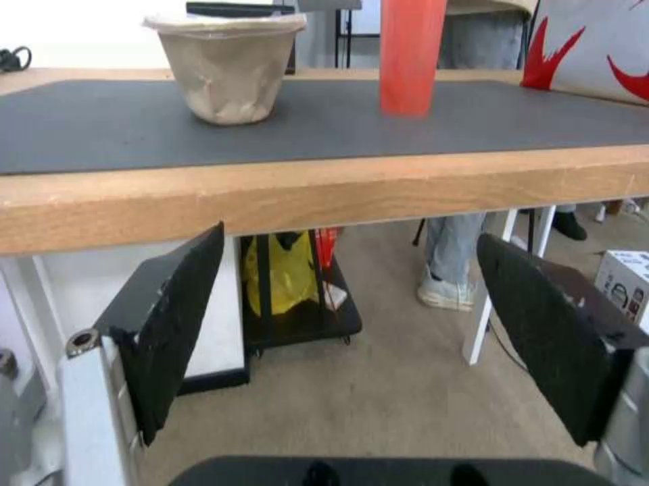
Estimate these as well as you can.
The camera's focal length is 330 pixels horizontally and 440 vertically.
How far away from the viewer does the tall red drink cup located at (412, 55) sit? 12.6 inches
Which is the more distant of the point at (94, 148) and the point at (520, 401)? the point at (520, 401)
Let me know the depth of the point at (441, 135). 11.5 inches
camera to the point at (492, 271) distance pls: 4.4 inches
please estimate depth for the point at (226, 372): 41.4 inches
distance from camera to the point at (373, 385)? 41.8 inches
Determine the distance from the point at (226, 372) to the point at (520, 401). 36.9 inches
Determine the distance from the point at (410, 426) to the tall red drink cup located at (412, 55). 33.5 inches
